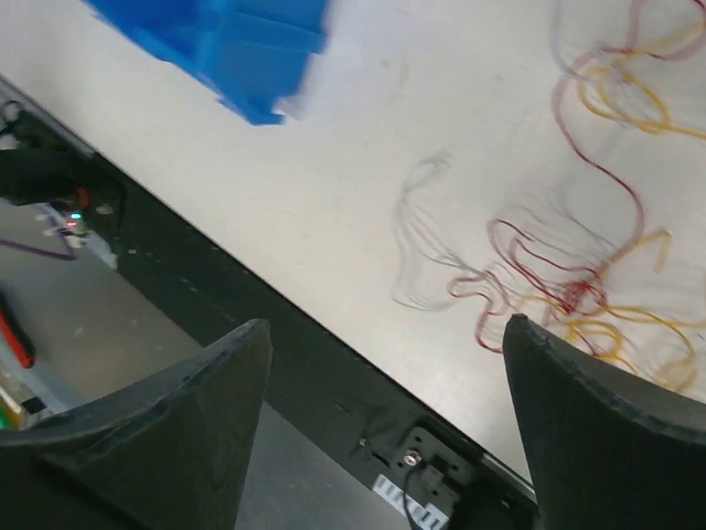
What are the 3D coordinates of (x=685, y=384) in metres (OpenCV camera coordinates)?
(0.222, 0.080, 0.298)

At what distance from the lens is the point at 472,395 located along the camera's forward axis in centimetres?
38.8

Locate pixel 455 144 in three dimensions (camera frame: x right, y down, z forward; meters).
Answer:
(0.074, -0.087, 0.339)

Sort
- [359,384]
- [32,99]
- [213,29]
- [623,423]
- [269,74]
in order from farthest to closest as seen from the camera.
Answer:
1. [32,99]
2. [359,384]
3. [269,74]
4. [213,29]
5. [623,423]

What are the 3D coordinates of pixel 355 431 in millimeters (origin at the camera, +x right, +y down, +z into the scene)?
(3, 164, 470)

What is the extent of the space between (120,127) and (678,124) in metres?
0.52

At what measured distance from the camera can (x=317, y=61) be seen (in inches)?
14.98

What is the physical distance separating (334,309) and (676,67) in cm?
31.2

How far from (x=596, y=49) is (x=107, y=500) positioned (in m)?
0.32

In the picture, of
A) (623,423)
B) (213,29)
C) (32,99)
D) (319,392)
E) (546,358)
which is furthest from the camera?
(32,99)

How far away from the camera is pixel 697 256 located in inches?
10.83

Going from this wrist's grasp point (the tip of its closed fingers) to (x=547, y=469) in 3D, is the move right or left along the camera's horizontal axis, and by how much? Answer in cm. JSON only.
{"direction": "right", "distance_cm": 3.4}

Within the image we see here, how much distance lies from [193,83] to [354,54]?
178 mm

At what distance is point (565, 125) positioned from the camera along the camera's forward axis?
0.972 ft

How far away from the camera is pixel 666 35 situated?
0.26 m

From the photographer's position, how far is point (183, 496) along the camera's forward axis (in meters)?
0.09

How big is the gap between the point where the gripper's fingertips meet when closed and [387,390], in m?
0.30

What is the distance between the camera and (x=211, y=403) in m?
0.10

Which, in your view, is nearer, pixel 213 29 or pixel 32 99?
pixel 213 29

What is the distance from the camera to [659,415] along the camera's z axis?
68mm

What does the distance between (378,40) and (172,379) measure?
318 millimetres

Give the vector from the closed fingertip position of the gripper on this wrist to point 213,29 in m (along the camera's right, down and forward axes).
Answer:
(-0.091, -0.156, 0.134)

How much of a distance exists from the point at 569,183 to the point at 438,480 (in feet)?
0.91

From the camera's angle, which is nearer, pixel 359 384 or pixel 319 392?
pixel 359 384

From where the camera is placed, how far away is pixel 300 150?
413mm

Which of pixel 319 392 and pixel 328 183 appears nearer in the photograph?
pixel 328 183

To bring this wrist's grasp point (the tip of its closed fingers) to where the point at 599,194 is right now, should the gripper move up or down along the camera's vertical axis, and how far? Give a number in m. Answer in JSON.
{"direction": "up", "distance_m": 0.065}
